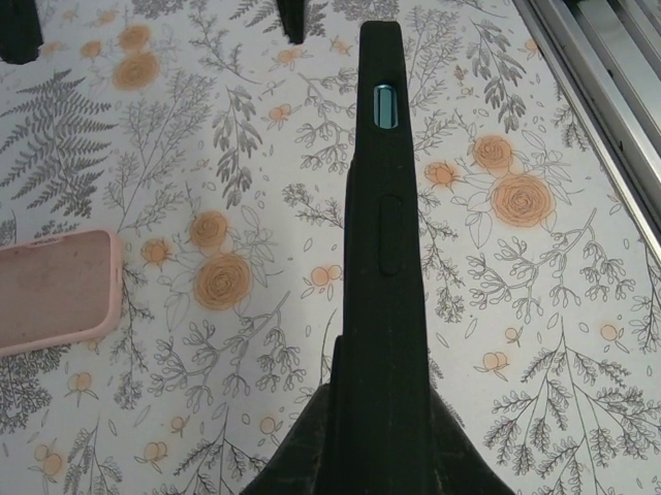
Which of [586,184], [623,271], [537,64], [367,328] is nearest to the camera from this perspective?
[367,328]

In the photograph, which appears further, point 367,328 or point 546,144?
point 546,144

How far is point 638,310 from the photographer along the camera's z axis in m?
0.24

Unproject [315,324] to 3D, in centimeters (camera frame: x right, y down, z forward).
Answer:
(-0.9, 4.7, 27.8)

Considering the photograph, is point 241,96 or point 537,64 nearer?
point 537,64

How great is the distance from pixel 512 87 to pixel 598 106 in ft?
0.20

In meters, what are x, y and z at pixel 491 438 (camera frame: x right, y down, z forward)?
(0.087, 0.104, 0.236)

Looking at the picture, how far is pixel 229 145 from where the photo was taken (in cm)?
34.2

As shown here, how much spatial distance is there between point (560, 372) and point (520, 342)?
0.03 m

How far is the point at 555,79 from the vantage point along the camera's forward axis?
1.032ft

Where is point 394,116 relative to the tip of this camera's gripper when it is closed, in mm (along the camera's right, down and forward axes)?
(4, -63, 1)

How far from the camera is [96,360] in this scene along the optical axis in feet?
0.97

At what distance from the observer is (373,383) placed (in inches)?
2.42

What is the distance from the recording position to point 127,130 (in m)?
0.36

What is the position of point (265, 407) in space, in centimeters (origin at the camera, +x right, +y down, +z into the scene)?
(-3.7, 9.4, 26.4)

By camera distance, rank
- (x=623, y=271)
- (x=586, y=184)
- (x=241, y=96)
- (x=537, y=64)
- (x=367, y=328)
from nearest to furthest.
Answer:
(x=367, y=328) < (x=623, y=271) < (x=586, y=184) < (x=537, y=64) < (x=241, y=96)

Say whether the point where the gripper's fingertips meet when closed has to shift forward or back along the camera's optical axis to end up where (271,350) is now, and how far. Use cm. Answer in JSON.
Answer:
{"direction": "forward", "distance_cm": 18.2}

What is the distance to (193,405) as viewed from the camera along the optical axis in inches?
10.72

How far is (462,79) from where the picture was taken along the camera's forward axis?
329 millimetres

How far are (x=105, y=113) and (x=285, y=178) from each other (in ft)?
0.56

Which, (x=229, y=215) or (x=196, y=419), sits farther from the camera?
(x=229, y=215)

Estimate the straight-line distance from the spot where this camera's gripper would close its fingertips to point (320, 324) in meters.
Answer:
0.18

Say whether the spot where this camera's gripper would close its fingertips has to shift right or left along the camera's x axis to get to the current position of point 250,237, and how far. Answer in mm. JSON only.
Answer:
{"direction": "left", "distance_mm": 63}

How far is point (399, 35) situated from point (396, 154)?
0.05 metres

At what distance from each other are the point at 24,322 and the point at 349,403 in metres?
0.33

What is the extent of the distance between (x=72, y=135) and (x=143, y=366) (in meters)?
0.21

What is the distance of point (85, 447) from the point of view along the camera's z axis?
27.5 cm
